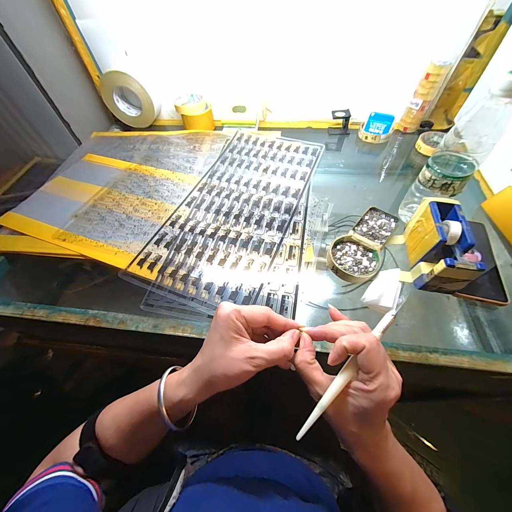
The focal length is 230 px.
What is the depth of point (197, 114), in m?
0.630
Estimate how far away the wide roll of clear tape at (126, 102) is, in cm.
65.3
